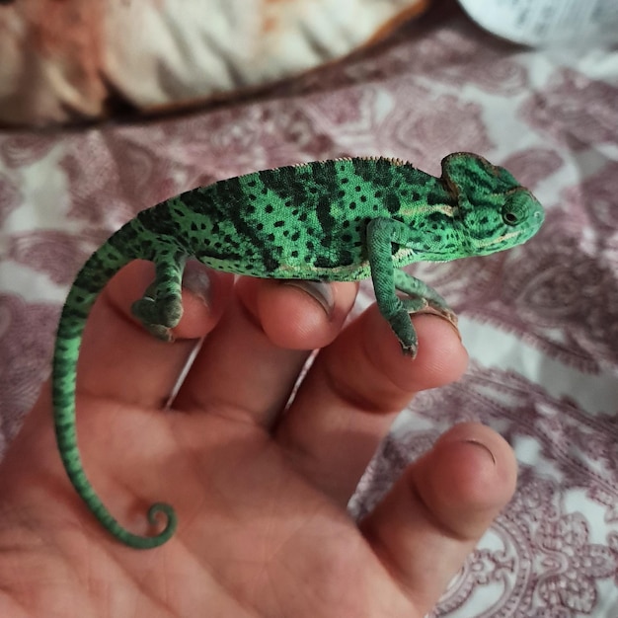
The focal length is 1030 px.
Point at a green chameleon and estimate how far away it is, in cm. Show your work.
Location: (297, 247)
Edges: (56, 353), (506, 172)
Apparent span = sqrt((506 - 56)**2 + (353 - 172)**2) = 485 px
Actual span ~ 9.3 cm
Depth = focal length * actual span / apparent span = 1030 * 9.3 / 485 = 19.8 cm
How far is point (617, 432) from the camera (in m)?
0.274
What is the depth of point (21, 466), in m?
0.247
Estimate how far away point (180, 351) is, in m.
0.253
